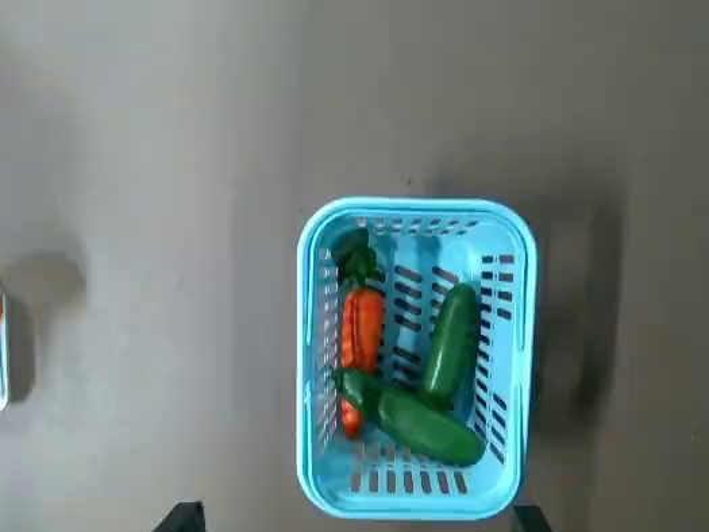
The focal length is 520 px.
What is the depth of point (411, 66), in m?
0.554
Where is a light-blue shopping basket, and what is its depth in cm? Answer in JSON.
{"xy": [313, 365], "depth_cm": 44.9}
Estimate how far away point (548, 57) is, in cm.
55.5
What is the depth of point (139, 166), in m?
0.562
